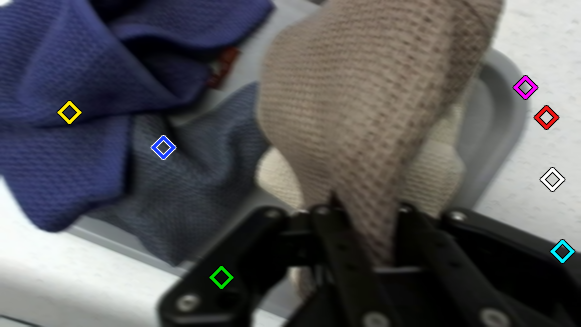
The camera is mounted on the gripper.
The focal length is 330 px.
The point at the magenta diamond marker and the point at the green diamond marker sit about 26.9 centimetres from each other.
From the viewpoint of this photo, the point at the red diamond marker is 27.5 centimetres away.
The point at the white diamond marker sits 29.0 centimetres from the camera.
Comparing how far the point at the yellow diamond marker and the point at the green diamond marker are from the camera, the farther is the point at the yellow diamond marker.
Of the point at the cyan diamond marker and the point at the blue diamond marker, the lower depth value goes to the point at the cyan diamond marker.
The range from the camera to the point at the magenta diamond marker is 25.3 centimetres.
